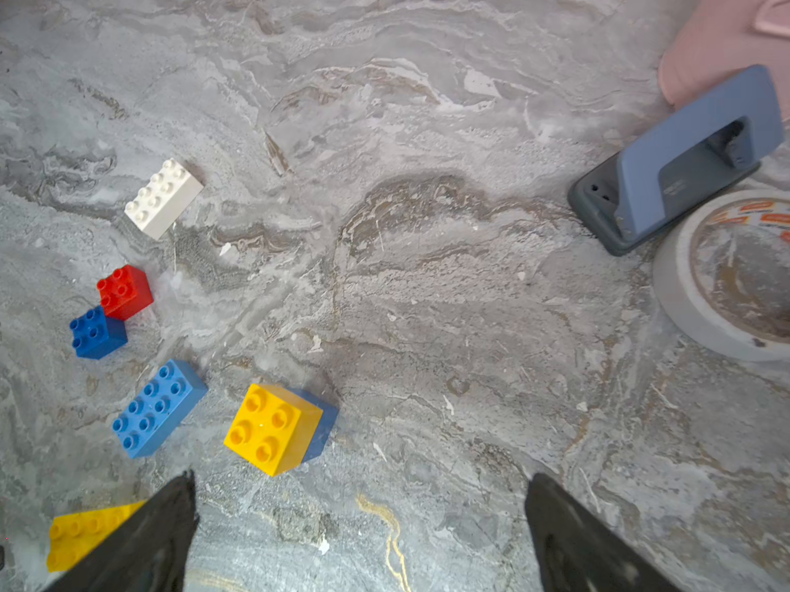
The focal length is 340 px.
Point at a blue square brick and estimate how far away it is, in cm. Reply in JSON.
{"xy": [172, 393], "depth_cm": 25.4}
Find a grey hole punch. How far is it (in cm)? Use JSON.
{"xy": [655, 192], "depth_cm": 20.6}
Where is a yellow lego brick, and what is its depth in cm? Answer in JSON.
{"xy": [274, 425], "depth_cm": 17.1}
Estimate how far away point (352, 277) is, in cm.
27.3
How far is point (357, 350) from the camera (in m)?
0.256
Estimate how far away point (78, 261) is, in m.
0.336
